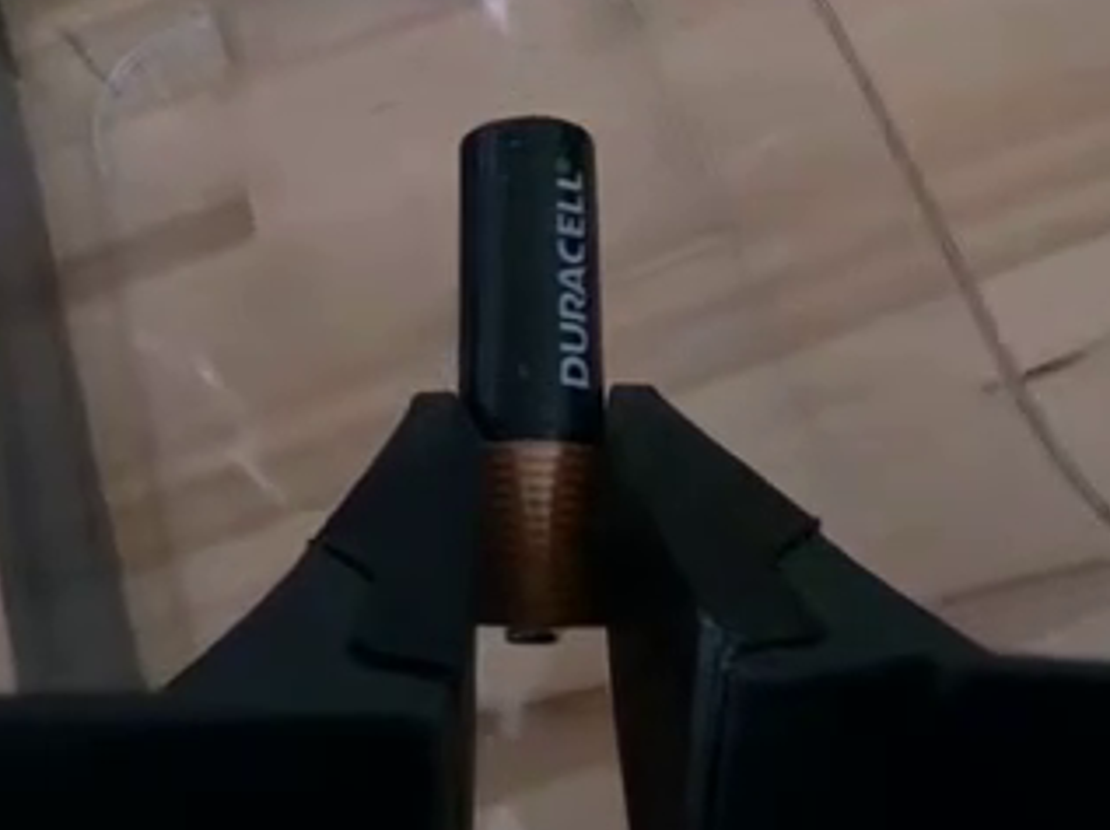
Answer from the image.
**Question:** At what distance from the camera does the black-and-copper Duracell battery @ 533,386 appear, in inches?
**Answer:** 3.9 in.

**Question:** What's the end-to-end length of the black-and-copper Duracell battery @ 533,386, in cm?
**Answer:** 4.8 cm.

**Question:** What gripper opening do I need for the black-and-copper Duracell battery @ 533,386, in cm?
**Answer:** 1.3 cm.

